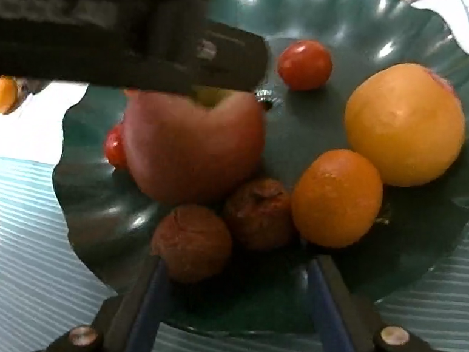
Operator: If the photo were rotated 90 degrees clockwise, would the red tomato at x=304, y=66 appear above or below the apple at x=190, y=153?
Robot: below
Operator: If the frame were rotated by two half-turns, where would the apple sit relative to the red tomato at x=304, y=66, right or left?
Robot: left
